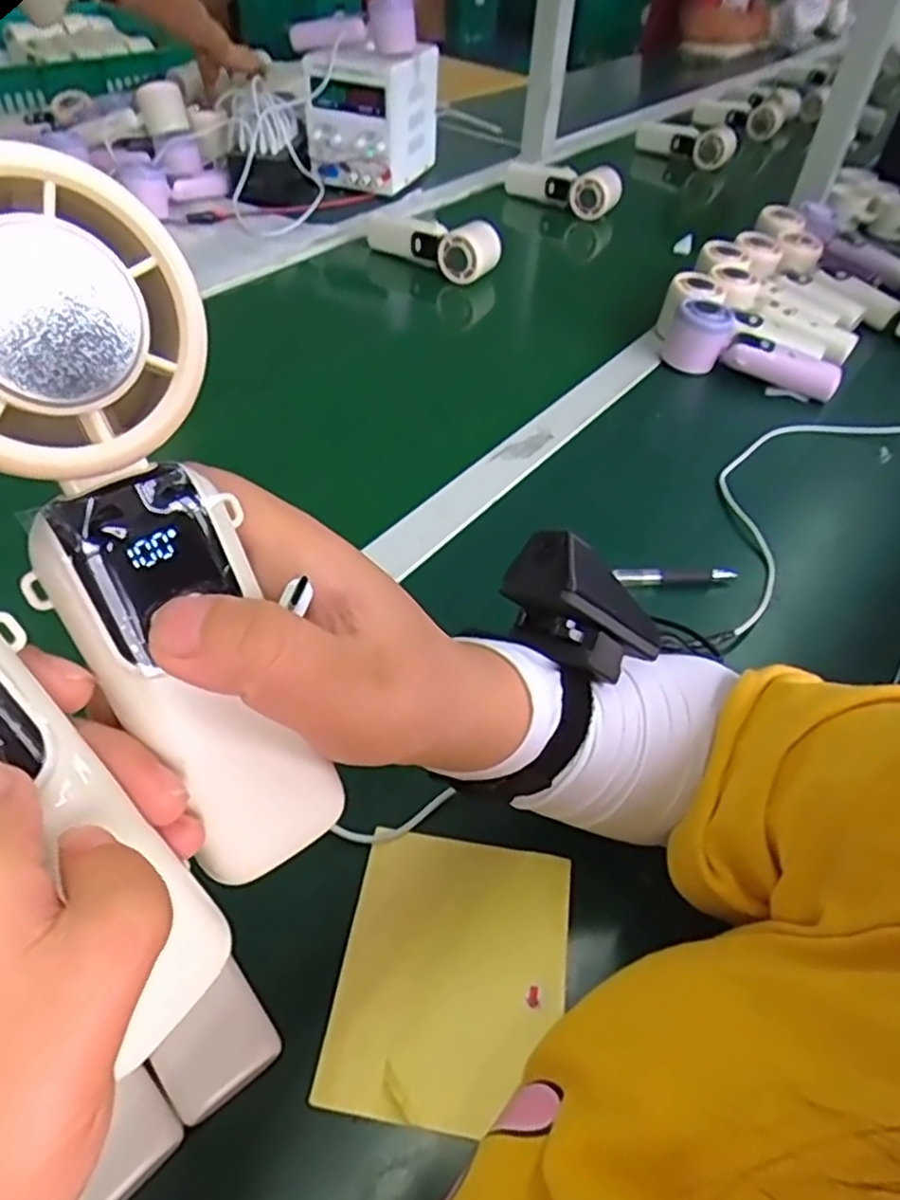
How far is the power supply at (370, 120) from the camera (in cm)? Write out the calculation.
Opposite edges: (370, 44), (371, 193)
Real size ~ 21.9 cm
Apparent size = sqrt((371 - 370)**2 + (193 - 44)**2) = 149 px
Focal length ~ 720 px
Depth = focal length * real size / apparent size = 720 * 21.9 / 149 = 105.8 cm
